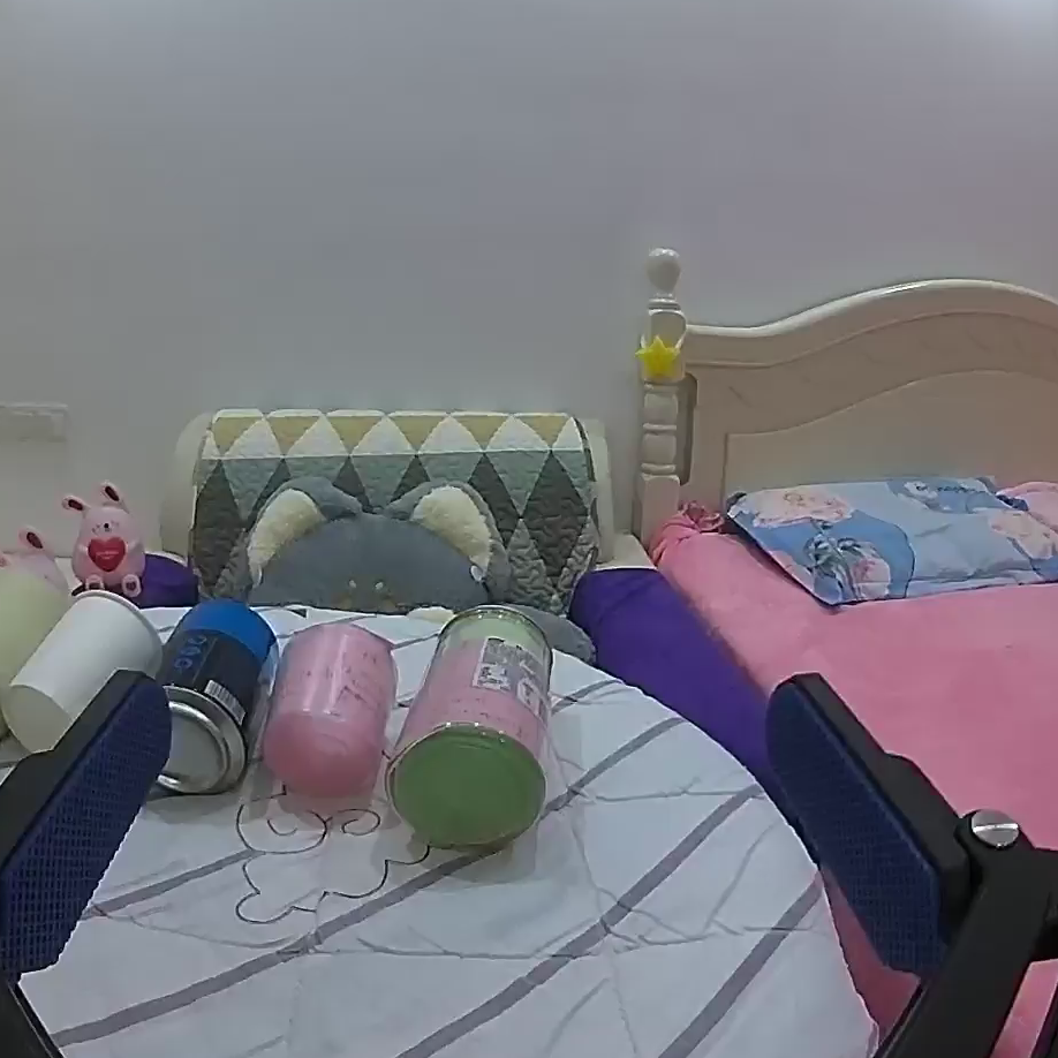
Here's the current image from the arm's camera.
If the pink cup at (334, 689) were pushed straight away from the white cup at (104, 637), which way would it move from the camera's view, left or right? Right
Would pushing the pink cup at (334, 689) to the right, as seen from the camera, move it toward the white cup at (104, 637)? No
